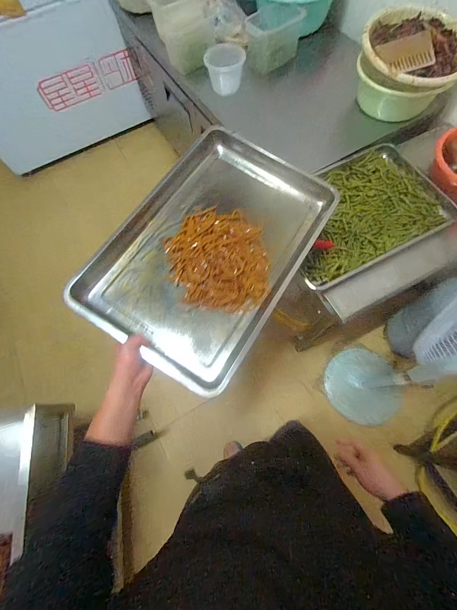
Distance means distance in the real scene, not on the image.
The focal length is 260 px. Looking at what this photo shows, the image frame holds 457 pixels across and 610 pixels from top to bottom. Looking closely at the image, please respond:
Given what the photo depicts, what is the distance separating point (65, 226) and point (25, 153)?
45.2cm

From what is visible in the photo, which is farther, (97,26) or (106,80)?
(106,80)

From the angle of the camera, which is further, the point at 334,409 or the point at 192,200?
the point at 334,409

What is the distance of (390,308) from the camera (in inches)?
51.14

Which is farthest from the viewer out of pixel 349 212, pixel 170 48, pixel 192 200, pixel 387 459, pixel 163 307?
pixel 387 459

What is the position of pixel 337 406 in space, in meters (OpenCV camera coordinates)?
(0.556, 0.516, 1.314)

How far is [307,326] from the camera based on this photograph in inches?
45.35

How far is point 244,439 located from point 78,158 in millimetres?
2022

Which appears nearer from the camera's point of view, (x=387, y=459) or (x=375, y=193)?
(x=375, y=193)

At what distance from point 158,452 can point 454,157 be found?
1623mm

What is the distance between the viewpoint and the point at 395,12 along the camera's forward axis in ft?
2.743

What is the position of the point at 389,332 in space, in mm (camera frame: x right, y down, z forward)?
(836, 141, 1345)

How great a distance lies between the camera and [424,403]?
4.526 ft

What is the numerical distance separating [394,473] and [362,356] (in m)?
0.528

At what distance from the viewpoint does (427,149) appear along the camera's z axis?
38.89 inches

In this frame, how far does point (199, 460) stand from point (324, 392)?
2.355 feet

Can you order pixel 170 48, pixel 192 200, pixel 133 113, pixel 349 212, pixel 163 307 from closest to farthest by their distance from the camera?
pixel 163 307
pixel 192 200
pixel 349 212
pixel 170 48
pixel 133 113

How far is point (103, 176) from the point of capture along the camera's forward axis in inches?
72.43

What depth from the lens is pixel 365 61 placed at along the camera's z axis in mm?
828

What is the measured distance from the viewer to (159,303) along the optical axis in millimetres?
577

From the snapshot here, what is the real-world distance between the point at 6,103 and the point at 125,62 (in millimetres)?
657

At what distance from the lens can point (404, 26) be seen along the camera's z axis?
791 mm

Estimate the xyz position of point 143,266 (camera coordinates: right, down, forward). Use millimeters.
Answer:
(-194, -88, 589)
